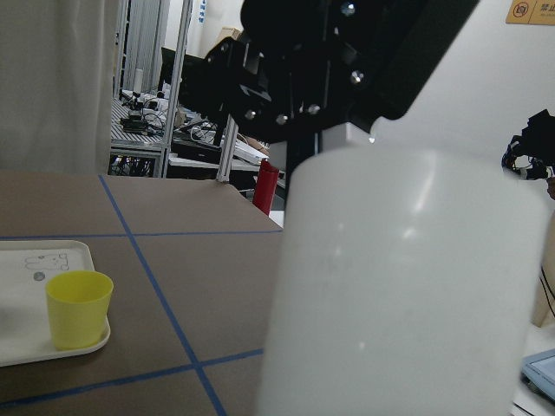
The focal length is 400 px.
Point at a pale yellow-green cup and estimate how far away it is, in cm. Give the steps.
Location: (78, 294)
Edge pixels: (79, 270), (79, 347)
Size in the image = 347 - 270 = 77 px
Real size: about 9.7 cm
Distance = focal length * real size / size in the image = 400 * 9.7 / 77 = 50.4 cm
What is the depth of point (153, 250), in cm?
80.7
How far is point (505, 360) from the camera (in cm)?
11.4
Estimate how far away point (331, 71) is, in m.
0.15
